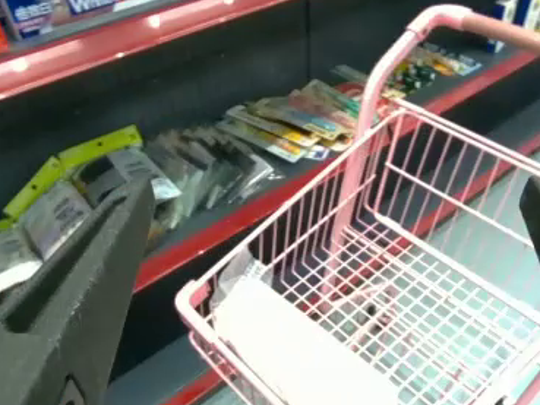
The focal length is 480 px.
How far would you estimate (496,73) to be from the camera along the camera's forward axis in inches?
49.44

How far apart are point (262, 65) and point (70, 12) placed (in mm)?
573

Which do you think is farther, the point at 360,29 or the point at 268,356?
the point at 360,29

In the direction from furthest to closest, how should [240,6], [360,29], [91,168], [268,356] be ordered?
[360,29]
[91,168]
[240,6]
[268,356]

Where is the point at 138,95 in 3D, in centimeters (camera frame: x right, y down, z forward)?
(-27.0, -21.8, 100.1)

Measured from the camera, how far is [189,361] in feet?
3.751

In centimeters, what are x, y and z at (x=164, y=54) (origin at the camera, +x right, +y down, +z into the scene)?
(-21.3, -29.8, 98.6)

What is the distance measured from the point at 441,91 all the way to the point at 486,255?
0.536 m

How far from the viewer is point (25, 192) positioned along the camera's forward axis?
949mm

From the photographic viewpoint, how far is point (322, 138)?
1.057m

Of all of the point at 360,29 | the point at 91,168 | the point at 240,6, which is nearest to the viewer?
the point at 240,6

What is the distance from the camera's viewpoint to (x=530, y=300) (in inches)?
50.23

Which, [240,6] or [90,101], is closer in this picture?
[240,6]

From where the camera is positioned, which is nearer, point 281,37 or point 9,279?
point 9,279

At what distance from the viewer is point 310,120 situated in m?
1.101

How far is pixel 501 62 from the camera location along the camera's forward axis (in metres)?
1.257

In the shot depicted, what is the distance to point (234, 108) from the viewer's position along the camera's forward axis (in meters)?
1.159

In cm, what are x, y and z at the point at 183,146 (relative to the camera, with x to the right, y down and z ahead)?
(-18.5, -11.8, 104.1)

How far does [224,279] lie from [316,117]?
0.654m

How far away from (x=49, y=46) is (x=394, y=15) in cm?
98.6

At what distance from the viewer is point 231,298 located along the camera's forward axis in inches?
20.14

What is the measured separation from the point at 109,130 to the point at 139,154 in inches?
4.36

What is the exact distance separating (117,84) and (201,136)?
20.3cm
